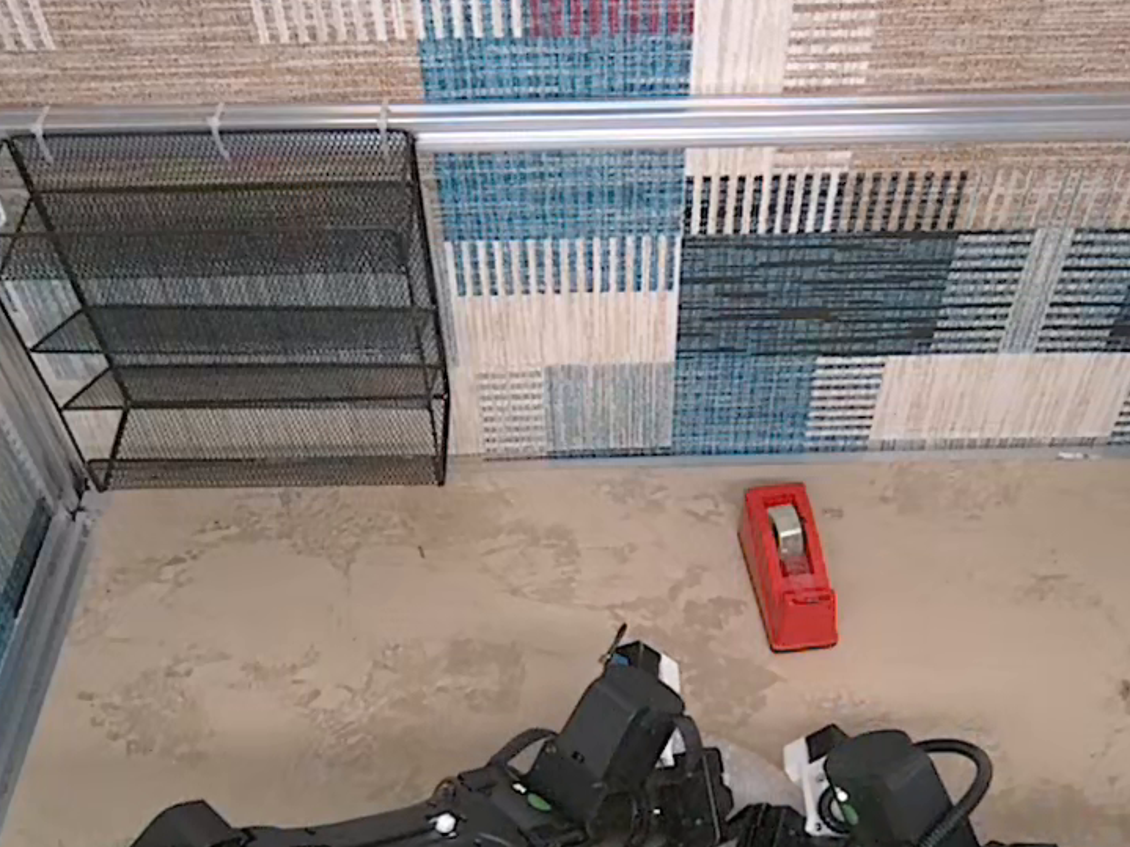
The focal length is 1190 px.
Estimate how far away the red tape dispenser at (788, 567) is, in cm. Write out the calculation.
Real size ≈ 16.5 cm
Opposite edges: (766, 481), (811, 653)
Apparent size = √((811 − 766)² + (653 − 481)²) = 178 px
Depth = focal length × real size / apparent size = 1190 × 16.5 / 178 = 110.3 cm
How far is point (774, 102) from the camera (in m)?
0.964
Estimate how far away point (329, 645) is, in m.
1.105
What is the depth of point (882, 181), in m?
1.032
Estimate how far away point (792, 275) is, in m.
1.106
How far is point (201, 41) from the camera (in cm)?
91.4
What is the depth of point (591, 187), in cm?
103.0
